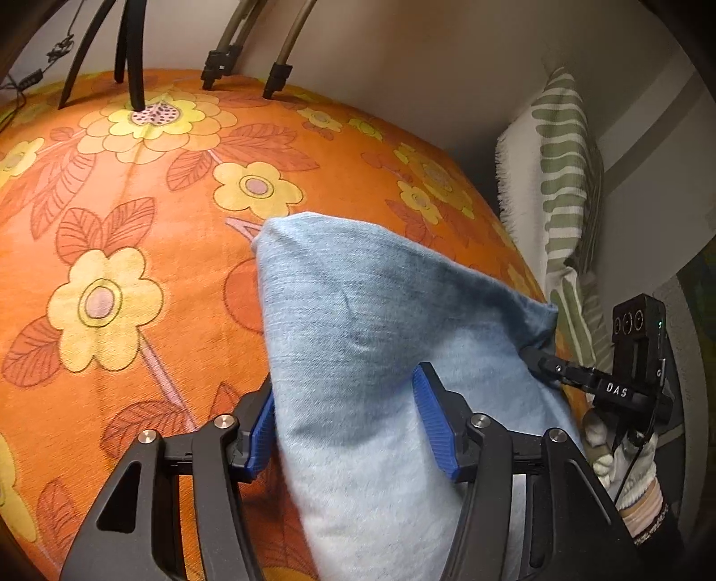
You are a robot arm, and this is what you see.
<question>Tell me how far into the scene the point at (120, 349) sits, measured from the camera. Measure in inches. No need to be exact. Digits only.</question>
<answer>4</answer>
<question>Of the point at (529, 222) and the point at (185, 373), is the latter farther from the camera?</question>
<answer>no</answer>
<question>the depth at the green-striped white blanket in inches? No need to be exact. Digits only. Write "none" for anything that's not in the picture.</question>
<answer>16</answer>
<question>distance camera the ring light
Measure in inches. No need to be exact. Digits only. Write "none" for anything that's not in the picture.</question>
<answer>none</answer>
